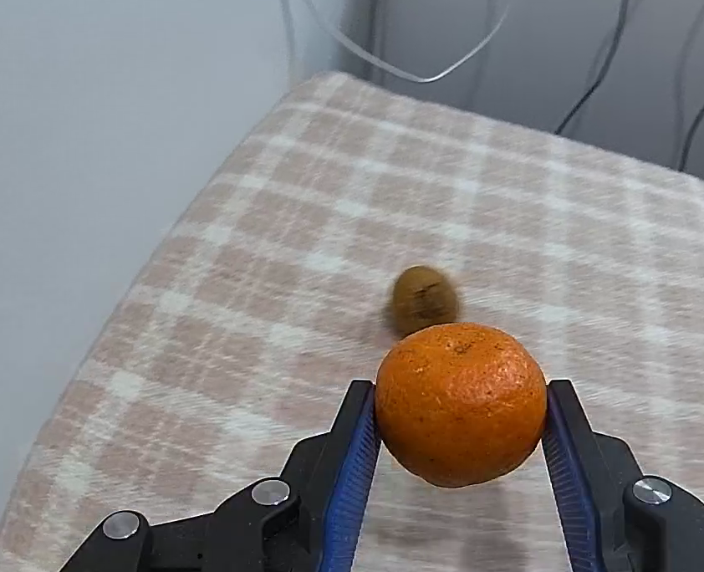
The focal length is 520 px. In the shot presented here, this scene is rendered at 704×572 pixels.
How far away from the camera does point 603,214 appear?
0.249m

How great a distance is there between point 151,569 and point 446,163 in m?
0.247

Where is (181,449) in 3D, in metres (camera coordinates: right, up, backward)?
(-0.058, -0.053, -0.157)

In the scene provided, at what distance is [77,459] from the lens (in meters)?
0.150

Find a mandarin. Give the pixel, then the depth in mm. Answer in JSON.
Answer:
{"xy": [461, 403], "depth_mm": 99}

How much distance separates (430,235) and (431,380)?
0.137 meters

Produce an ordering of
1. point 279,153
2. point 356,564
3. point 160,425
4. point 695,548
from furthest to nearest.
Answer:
point 279,153 > point 160,425 > point 356,564 > point 695,548

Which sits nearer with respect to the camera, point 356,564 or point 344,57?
point 356,564

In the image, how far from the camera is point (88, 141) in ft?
0.510

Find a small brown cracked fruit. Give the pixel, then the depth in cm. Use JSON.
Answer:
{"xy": [424, 297], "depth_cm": 18.2}

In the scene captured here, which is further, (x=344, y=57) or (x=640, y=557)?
(x=344, y=57)

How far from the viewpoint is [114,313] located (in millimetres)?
194

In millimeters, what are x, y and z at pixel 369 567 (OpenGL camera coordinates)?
(1, -81, -133)

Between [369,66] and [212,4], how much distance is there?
0.317 metres

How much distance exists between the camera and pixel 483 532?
5.54 inches

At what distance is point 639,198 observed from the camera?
0.261 metres

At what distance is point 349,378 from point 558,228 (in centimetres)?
13.4

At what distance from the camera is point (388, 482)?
0.153 m

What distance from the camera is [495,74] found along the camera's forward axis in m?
0.464
